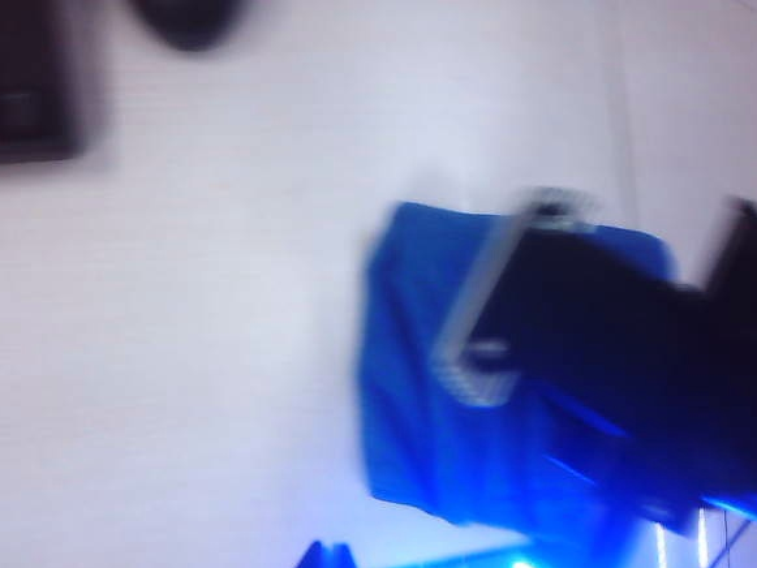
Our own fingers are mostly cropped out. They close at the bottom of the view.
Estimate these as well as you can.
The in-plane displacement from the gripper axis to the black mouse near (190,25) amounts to 8.0 cm to the left and 6.4 cm up.
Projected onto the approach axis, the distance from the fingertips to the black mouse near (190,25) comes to 22.9 cm.
